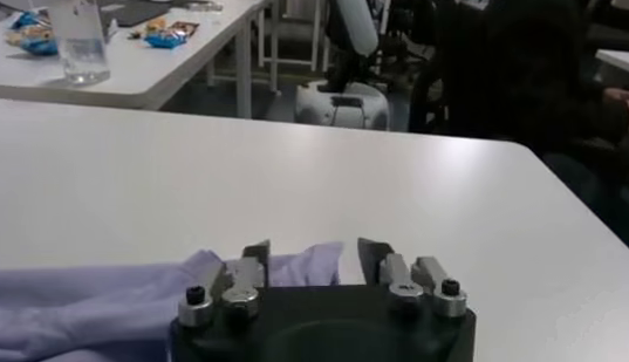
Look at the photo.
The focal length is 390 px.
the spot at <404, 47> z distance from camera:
140.1 inches
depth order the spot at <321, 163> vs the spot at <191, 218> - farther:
The spot at <321, 163>
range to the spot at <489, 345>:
10.3 inches
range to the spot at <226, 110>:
109.2 inches
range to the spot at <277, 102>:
117.0 inches
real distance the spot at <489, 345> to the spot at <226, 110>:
105.9 inches
